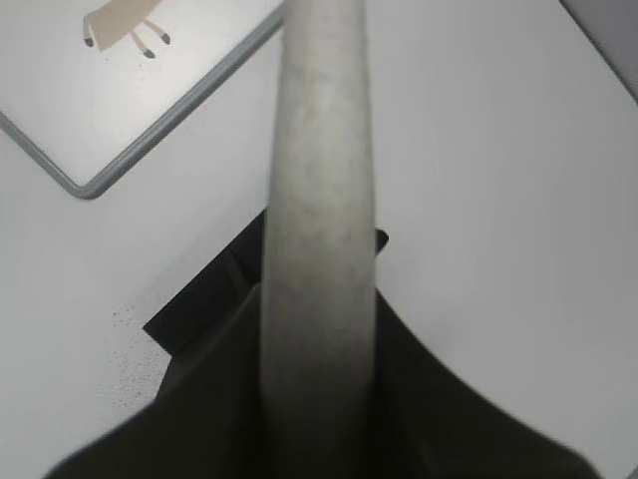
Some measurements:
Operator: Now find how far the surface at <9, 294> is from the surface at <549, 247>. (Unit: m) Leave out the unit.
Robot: 0.403
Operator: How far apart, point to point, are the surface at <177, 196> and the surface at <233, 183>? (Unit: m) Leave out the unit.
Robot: 0.040
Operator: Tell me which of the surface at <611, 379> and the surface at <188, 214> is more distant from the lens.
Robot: surface at <611, 379>
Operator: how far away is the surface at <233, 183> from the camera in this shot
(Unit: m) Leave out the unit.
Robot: 0.356
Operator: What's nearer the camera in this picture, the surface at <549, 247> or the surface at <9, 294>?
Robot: surface at <9, 294>
